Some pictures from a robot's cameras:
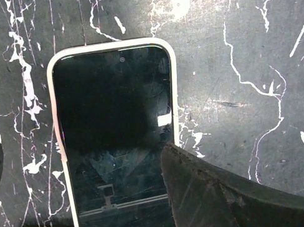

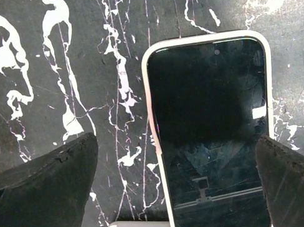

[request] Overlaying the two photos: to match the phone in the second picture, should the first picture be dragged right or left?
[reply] right
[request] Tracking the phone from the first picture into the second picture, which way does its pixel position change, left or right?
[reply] right
